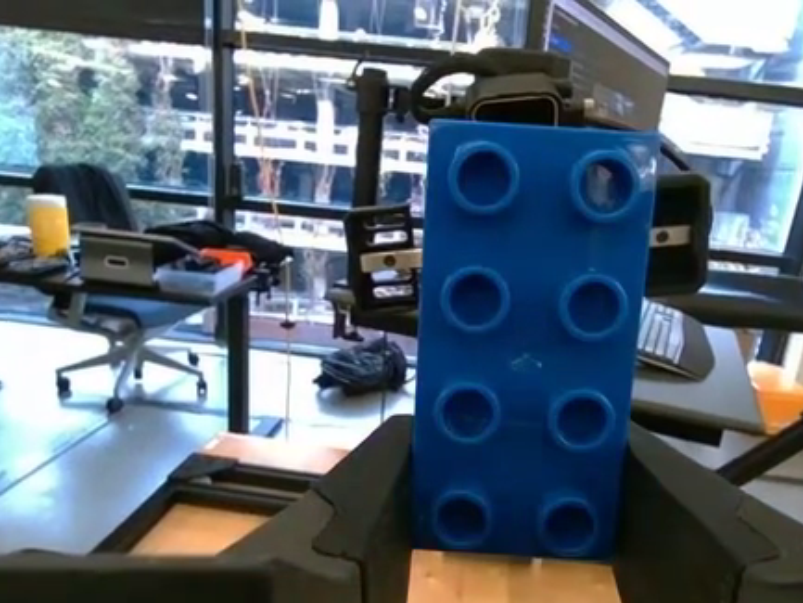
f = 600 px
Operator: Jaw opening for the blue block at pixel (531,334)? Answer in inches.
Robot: 1.2 in
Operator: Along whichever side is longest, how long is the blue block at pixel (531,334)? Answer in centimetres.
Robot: My estimate is 6.3 cm.
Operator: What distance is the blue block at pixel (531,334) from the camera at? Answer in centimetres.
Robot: Close to 8.5 cm.
